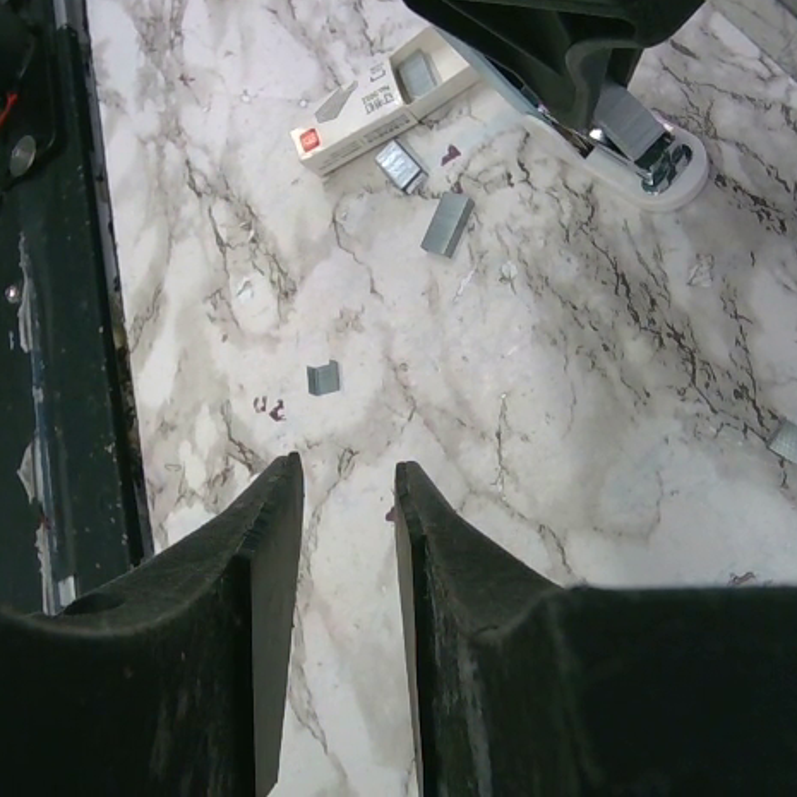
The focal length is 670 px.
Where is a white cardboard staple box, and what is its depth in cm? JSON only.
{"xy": [425, 72], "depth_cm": 29.0}
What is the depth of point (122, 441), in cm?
37.3
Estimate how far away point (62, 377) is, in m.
0.41
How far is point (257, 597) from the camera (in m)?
0.10
